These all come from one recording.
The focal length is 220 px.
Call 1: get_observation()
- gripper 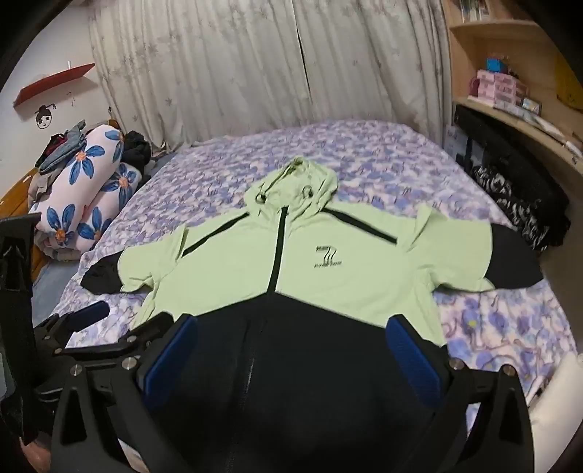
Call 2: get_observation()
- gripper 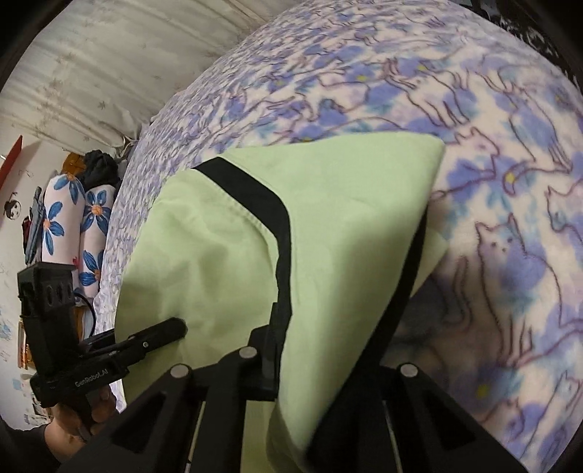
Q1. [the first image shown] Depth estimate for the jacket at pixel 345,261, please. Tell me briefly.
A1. 16.0 inches, roughly.

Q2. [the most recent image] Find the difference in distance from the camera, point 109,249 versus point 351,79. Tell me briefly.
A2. The gap is 18.1 inches.

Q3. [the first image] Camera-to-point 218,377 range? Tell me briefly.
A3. It's 10.6 inches away.

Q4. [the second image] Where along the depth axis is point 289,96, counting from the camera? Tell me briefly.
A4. About 10.6 inches from the camera.

